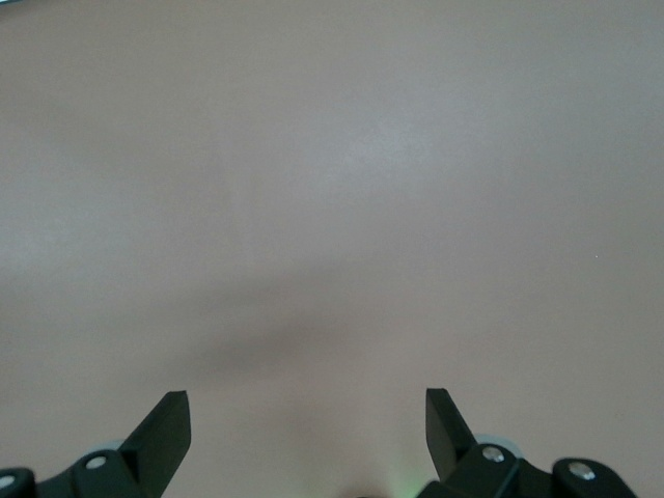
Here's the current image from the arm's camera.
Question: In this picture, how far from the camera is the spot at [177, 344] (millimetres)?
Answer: About 683 millimetres

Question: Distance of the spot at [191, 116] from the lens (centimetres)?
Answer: About 63.4 centimetres

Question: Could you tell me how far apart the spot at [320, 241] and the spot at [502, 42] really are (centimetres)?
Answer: About 42.0 centimetres

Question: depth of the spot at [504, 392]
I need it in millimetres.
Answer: About 689 millimetres

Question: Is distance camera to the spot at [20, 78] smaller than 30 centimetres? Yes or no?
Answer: No

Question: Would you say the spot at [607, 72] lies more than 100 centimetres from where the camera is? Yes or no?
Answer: No

